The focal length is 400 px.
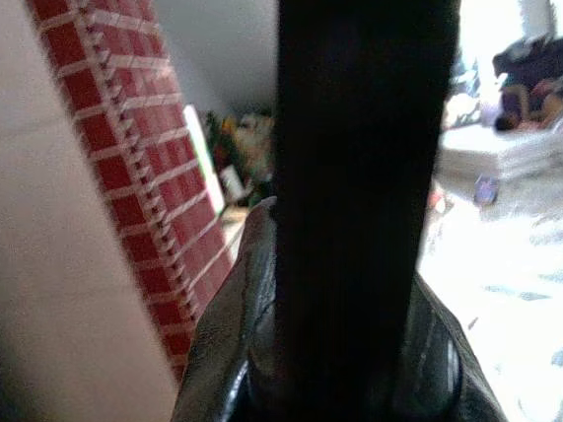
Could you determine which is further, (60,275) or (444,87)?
(60,275)

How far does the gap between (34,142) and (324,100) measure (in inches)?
22.38

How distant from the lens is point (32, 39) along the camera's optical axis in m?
0.460

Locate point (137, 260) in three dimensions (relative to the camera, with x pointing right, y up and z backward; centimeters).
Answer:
(-19.2, -6.7, -53.7)

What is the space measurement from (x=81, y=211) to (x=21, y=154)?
105mm

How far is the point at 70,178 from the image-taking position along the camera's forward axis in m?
0.518

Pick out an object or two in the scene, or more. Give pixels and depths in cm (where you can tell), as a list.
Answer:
- person (561, 99)
- dark pole (355, 173): 5.1 cm

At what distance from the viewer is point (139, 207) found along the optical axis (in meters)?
0.506

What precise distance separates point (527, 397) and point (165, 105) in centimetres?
113.0

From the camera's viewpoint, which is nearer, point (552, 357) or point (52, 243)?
point (52, 243)

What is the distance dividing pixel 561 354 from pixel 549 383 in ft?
0.407

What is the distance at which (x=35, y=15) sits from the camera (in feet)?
1.473

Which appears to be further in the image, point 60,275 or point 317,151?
point 60,275

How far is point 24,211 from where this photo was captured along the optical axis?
22.08 inches

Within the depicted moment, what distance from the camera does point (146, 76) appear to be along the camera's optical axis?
1.735 feet

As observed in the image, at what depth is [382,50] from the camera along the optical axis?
47 millimetres

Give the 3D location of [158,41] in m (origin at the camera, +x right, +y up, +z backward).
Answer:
(-0.177, 0.242, -0.577)

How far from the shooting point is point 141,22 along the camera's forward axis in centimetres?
54.0
